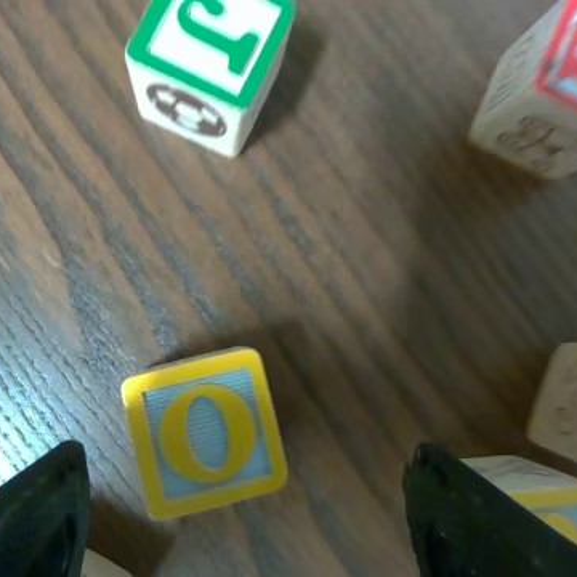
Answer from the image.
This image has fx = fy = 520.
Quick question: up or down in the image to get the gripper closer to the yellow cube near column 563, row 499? down
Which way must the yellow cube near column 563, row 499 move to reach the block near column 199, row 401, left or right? left
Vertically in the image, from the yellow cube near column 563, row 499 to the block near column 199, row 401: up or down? up
